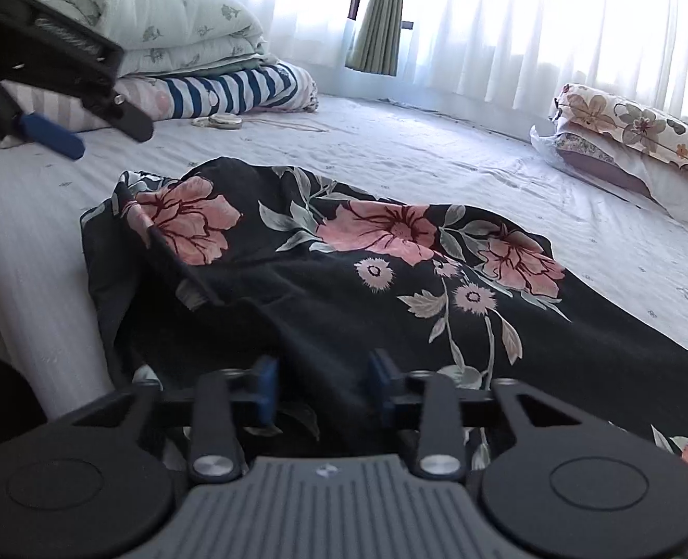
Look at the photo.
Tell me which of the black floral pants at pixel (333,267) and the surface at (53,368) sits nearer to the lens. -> The closer one is the surface at (53,368).
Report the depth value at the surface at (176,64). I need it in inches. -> Estimated at 25.1 in.
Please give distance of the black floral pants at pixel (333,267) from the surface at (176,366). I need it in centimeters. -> It comes to 10.4 cm.
